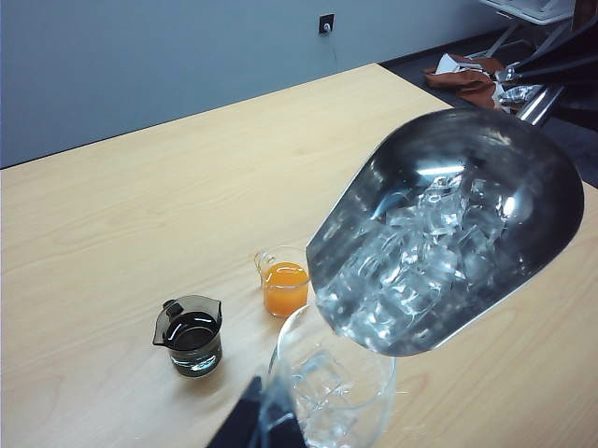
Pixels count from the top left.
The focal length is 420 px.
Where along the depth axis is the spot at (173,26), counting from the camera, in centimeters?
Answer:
~174.1cm
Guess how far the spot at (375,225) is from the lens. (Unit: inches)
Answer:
~9.9in
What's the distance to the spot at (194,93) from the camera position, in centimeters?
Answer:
~198.6cm
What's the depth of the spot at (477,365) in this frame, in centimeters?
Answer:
~44.4cm
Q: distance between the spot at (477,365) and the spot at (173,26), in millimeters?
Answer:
~1768mm
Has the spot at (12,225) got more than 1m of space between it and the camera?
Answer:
no
